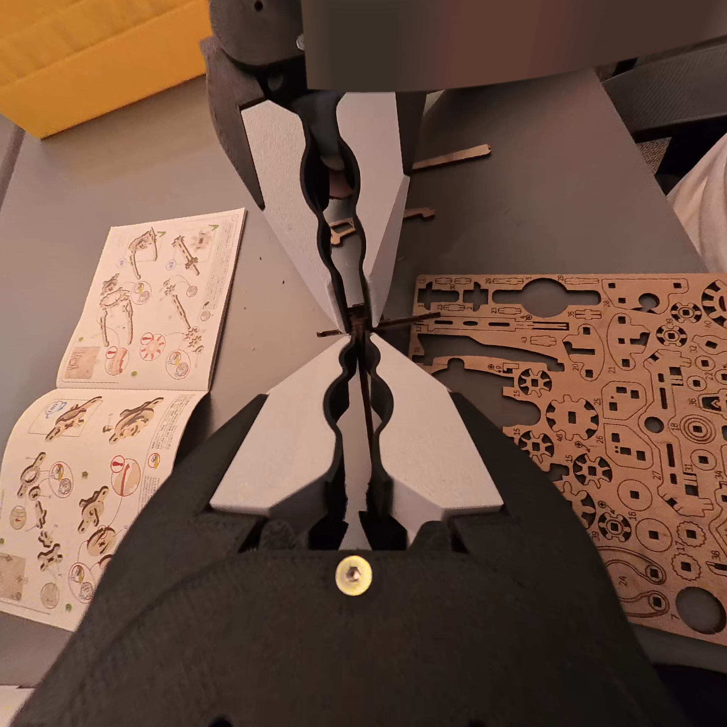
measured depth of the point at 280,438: 8.1 cm.
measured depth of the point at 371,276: 13.2 cm.
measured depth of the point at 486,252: 19.4 cm.
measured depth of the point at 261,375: 20.5 cm.
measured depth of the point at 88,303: 26.3 cm.
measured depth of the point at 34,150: 36.4 cm.
